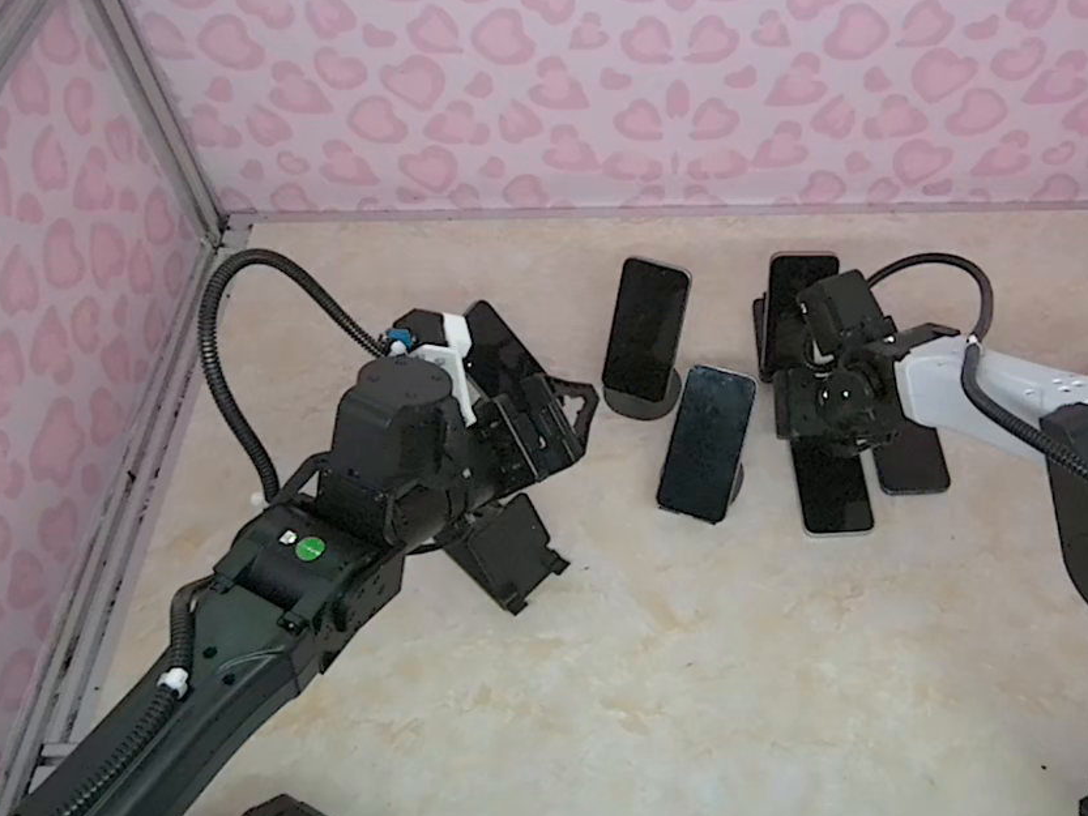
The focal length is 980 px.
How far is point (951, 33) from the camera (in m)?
1.079
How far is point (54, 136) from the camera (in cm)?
95.3
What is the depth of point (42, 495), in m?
0.927
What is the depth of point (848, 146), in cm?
119.5
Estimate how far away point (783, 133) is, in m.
1.185
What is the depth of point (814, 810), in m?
0.805
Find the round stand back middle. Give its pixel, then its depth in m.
(635, 405), 1.035 m
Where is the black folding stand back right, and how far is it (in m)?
(764, 367), 1.074 m
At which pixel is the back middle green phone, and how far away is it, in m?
(649, 300), 0.968 m
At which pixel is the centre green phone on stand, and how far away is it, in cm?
(712, 419), 94.0 cm
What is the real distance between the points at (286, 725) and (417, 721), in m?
0.113
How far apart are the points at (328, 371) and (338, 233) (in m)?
0.215
